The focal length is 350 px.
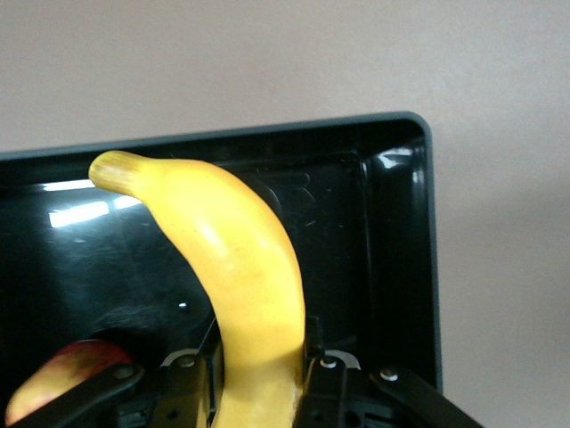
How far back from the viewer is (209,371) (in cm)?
12.3

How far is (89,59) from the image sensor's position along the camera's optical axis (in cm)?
25.0

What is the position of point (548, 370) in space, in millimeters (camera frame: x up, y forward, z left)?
(-129, 291, -221)

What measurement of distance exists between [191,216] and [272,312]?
0.048 meters

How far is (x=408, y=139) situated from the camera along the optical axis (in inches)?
7.72

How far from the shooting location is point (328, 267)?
0.273m

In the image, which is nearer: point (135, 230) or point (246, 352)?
point (246, 352)

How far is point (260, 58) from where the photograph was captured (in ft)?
0.833

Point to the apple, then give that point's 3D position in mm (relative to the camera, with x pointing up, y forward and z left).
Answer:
(62,375), at (-101, 219, 144)

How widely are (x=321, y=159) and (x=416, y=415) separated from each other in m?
0.196

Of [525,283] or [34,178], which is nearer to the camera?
[34,178]

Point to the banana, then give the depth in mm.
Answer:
(240,267), 130 mm

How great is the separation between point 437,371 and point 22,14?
0.368 m

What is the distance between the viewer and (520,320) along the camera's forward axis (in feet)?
0.934

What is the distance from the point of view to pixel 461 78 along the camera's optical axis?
0.854 ft

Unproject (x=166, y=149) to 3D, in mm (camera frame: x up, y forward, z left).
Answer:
(35, 176, 62)

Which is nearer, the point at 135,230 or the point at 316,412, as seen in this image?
the point at 316,412

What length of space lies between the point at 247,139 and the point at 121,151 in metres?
0.061

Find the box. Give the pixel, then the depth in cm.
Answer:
[400,232], 22.4 cm

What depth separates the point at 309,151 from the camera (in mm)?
252
